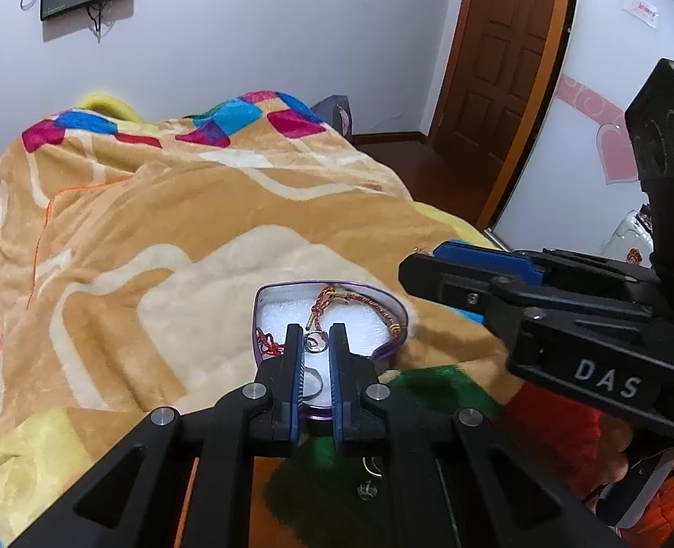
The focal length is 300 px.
the blanket at (x=170, y=236) depth value - 23 centimetres
less depth (the purple-rimmed tin at (x=393, y=354) vs pixel (x=292, y=464)) - pixel (x=292, y=464)
the door at (x=507, y=51) camera distance - 118 centimetres
range to pixel (x=225, y=162) - 50 centimetres
pixel (x=508, y=112) depth (from camera) - 138 centimetres
